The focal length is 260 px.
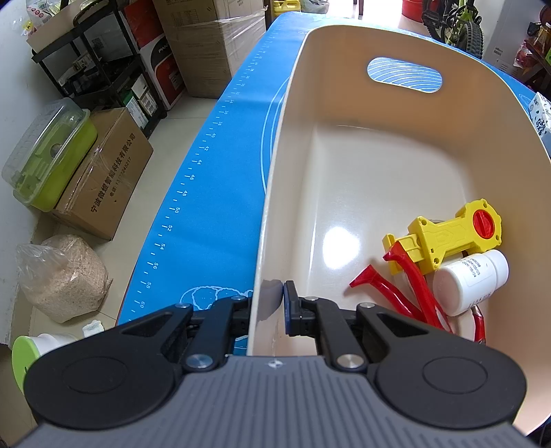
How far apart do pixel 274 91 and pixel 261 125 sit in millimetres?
66

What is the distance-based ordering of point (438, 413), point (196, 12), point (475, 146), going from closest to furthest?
point (438, 413)
point (475, 146)
point (196, 12)

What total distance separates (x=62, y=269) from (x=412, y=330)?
2.714 feet

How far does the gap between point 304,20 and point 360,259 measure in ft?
1.615

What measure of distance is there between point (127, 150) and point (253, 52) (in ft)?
1.986

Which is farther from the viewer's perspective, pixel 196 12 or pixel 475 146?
pixel 196 12

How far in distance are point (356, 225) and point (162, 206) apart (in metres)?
0.189

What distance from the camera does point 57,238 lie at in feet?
1.985

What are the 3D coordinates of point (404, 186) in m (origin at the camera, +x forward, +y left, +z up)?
(0.234, -0.128, 0.040)

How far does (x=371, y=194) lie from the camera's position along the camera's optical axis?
0.233 meters

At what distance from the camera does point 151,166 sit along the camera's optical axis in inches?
33.66

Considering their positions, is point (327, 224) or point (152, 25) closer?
point (327, 224)

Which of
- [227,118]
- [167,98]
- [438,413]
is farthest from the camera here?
[167,98]

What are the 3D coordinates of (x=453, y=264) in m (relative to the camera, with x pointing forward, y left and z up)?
(0.153, -0.128, -0.028)

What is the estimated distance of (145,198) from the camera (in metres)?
0.799

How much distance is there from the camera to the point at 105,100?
0.670 m

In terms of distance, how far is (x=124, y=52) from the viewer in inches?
25.84

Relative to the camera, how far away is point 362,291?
0.198m

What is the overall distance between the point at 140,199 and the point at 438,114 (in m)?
0.869

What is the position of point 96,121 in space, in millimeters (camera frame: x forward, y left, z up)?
(667, 619, 358)

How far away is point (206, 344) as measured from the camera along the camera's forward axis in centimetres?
6.5

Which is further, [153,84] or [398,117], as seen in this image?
[153,84]

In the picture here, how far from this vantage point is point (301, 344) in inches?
7.19
